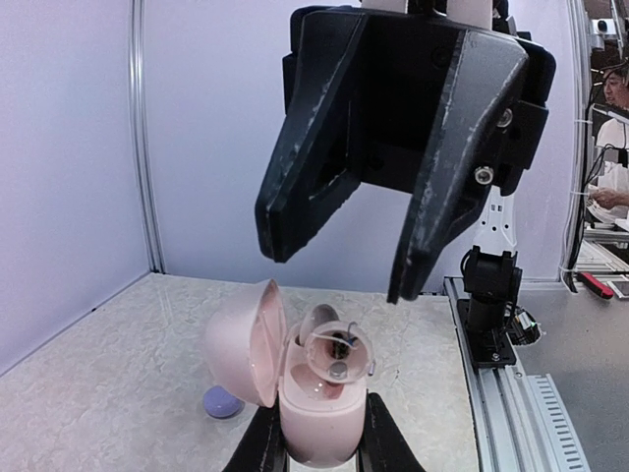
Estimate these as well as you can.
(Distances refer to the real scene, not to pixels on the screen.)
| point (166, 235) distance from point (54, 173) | 36.4 centimetres |
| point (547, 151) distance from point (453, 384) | 51.6 centimetres |
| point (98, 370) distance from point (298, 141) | 55.1 centimetres |
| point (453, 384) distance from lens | 41.1 centimetres |
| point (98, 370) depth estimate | 44.3 centimetres |
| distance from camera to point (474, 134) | 6.8 centimetres |
